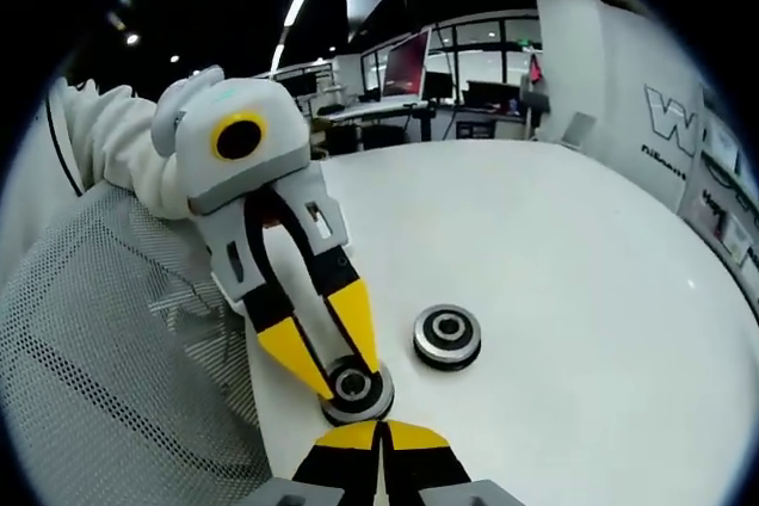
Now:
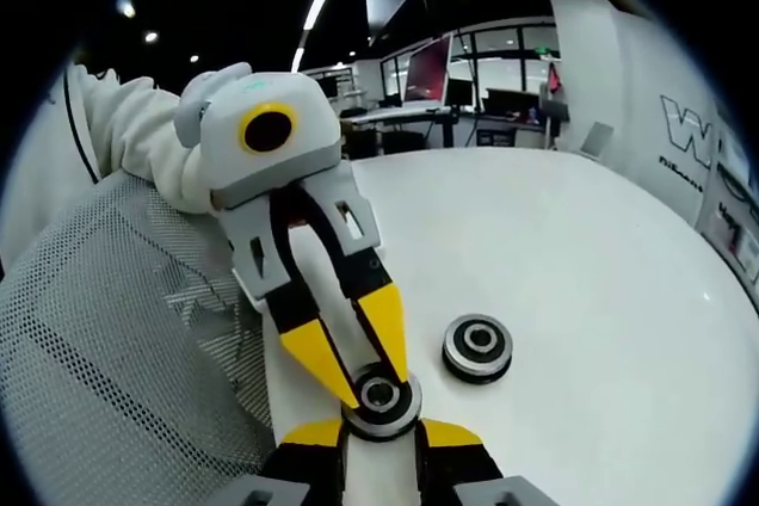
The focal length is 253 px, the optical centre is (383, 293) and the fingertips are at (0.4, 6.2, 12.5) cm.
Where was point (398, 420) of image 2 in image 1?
[370, 408]
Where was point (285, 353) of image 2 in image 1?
[263, 352]
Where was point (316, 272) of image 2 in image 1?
[291, 271]
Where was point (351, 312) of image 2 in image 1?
[324, 308]
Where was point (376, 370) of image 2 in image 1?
[349, 363]
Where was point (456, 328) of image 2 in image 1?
[425, 318]
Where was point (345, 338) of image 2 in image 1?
[319, 333]
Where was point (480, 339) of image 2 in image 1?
[448, 328]
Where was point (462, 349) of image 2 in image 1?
[431, 337]
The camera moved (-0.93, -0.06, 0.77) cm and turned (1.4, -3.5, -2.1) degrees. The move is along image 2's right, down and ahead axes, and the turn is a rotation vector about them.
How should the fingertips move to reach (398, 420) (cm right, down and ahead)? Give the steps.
Same point in image 1: (370, 408)
Lens distortion: too large to triangulate
Depth ≈ 11.5 cm
Right of the camera ≈ 0.7 cm
Down from the camera ≈ 6.3 cm
From the fingertips = (right, down, depth) - fingertips = (0.7, 6.3, 11.5) - (0.4, 6.2, 12.5) = (0.3, 0.1, -1.0) cm
Between the fingers? yes
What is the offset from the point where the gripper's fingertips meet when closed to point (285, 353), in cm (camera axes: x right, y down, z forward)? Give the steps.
Same point in image 1: (263, 352)
Lens distortion: small
With the camera's turn undone = (263, 352) rotated by (-1.4, 3.5, 2.1) degrees = (279, 353)
Disparity in x = 279 - 285 = -6 px, too small to triangulate
Depth ≈ 16.7 cm
Right of the camera ≈ -6.9 cm
Down from the camera ≈ 4.3 cm
From the fingertips = (right, down, depth) - fingertips = (-6.9, 4.3, 16.7) - (0.4, 6.2, 12.5) = (-7.3, -1.9, 4.2) cm
Between the fingers? no
